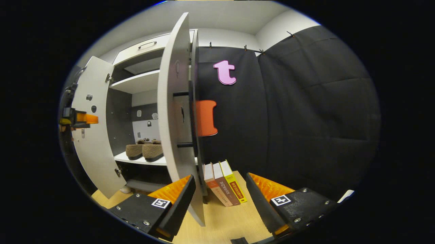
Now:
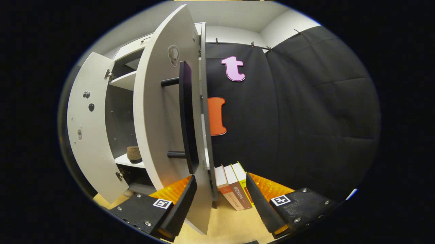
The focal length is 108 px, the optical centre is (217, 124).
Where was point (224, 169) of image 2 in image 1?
[212, 167]
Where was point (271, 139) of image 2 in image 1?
[261, 139]
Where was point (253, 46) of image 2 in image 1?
[245, 50]
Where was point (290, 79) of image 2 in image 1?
[280, 82]
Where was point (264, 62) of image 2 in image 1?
[256, 65]
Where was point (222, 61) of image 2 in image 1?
[214, 65]
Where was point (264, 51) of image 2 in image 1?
[256, 54]
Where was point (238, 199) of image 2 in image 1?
[225, 194]
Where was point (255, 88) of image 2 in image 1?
[245, 91]
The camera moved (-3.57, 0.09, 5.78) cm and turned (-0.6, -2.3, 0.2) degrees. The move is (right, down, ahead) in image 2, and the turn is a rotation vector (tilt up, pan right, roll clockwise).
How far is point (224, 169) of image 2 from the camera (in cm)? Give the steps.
Match in image 1: (212, 167)
Lens distortion: too large to triangulate
Estimated depth ≈ 47.1 cm
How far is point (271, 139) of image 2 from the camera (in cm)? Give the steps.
Match in image 1: (261, 139)
Lens distortion: too large to triangulate
Estimated depth ≈ 85.0 cm
